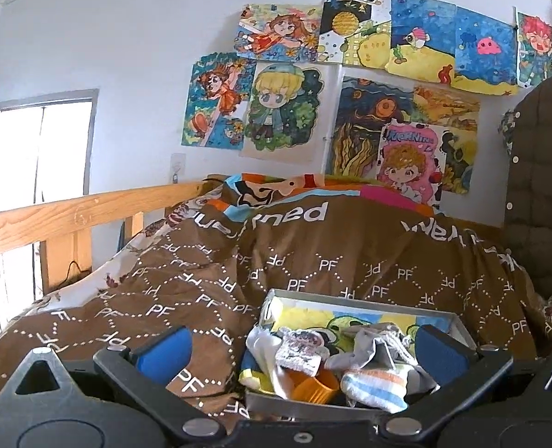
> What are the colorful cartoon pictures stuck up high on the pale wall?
Posters
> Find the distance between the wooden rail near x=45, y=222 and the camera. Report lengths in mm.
Roughly 448mm.
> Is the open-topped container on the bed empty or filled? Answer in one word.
Filled
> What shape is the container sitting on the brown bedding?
It is rectangular.
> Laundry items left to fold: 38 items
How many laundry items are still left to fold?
There are 38 items left to fold.
